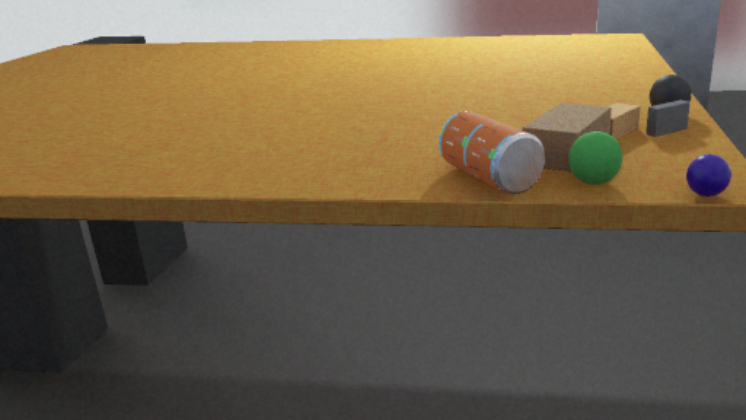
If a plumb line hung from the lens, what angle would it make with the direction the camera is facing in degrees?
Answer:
68
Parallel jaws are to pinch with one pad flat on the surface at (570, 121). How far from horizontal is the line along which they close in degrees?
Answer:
90
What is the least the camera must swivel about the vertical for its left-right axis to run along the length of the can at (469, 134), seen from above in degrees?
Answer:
66
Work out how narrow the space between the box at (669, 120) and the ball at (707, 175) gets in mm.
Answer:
191
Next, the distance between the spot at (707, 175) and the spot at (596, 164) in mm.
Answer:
109
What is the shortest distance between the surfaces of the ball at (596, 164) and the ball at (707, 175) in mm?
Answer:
66
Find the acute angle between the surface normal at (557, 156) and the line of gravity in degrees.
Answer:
90
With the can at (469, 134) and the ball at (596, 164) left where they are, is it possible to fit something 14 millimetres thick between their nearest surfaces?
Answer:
yes
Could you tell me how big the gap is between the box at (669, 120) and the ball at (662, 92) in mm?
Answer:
33
